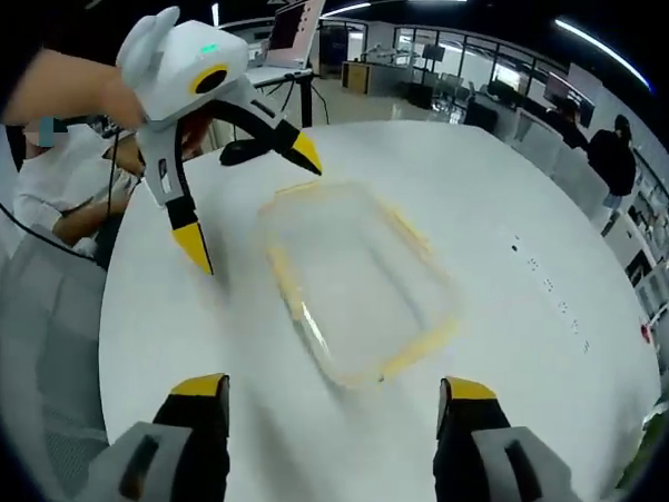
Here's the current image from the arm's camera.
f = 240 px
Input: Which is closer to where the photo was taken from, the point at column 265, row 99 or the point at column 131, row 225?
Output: point at column 265, row 99
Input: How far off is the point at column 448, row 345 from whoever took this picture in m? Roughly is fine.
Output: 0.19
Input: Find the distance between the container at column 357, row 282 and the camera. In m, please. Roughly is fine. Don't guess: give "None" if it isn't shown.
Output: 0.24
